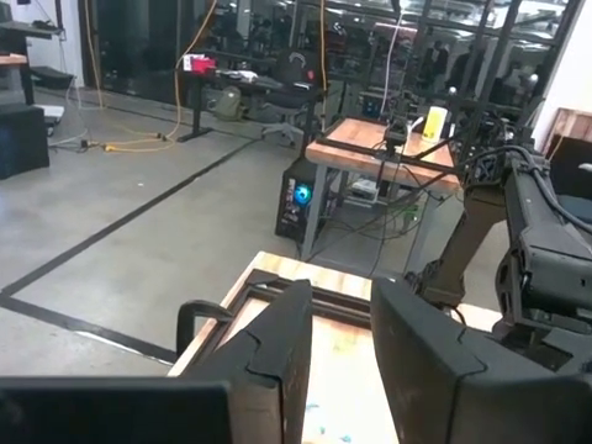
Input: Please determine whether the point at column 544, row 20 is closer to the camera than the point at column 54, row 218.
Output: no
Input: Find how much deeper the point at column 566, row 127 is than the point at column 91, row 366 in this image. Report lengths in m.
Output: ~2.87 m
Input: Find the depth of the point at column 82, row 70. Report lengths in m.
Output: ~4.98 m
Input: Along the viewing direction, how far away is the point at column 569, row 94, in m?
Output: ~4.35 m
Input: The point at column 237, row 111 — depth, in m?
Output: ~5.32 m
